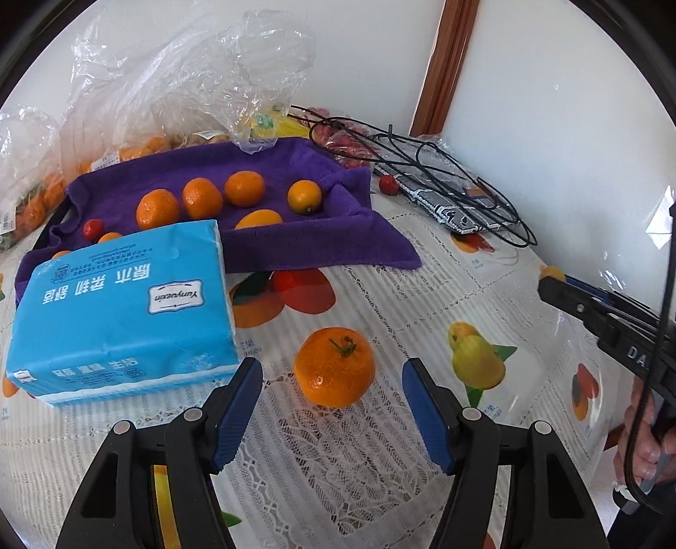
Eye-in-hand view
**Find the distance between the spot at 544,274 and the camera. A rough figure will do.**
15 centimeters

**how far between the spot at 296,148 and the spot at 321,170
A rough figure will do.**
8 centimeters

**Work out whether the spot at 356,268 or the spot at 344,368 is the more distant one.**
The spot at 356,268

**What's the z-distance of the spot at 493,403 from the camera? A rough figure will do.**
15 centimeters

**whats closer to the camera the spot at 209,260 or the spot at 321,170**
The spot at 209,260

**Where along the depth axis is the spot at 296,148, counting from the camera? A rough figure will do.**
32 centimeters

